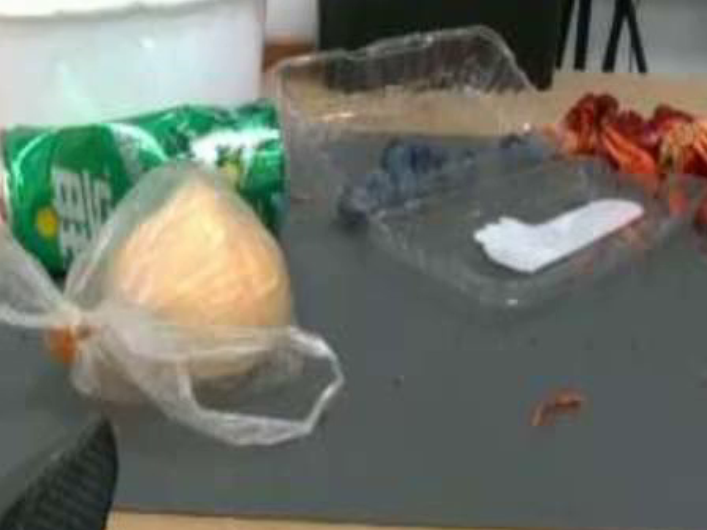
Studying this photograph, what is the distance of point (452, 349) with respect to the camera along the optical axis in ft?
1.132

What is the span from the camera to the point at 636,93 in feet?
2.544

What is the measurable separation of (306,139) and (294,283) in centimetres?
8.4

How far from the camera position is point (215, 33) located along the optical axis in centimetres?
46.5

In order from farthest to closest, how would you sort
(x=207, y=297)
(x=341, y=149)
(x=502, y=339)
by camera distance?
(x=341, y=149)
(x=502, y=339)
(x=207, y=297)

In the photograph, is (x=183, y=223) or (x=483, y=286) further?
(x=483, y=286)

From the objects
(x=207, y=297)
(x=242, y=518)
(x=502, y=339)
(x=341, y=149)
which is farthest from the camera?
(x=341, y=149)

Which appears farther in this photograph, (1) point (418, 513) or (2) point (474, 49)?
(2) point (474, 49)

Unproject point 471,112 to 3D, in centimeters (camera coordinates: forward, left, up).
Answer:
(57.1, -8.7, 8.3)

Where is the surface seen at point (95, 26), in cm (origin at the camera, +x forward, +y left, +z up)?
(42.7, 14.0, 9.7)

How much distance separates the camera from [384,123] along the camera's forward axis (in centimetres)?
54.8

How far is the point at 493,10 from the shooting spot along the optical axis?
741mm

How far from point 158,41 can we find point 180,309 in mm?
188

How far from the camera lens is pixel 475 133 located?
57.6 centimetres

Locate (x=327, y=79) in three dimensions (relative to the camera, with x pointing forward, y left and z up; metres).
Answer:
(0.508, 0.016, 0.089)

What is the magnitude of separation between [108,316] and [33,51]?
19.8 centimetres

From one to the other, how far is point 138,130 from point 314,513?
8.11 inches

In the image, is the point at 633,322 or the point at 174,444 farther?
the point at 633,322

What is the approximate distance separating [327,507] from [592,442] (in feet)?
0.346

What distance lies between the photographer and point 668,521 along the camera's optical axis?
25.2 centimetres

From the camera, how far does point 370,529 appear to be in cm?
25.0

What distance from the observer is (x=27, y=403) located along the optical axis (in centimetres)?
30.9

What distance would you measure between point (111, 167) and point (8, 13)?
3.65 inches
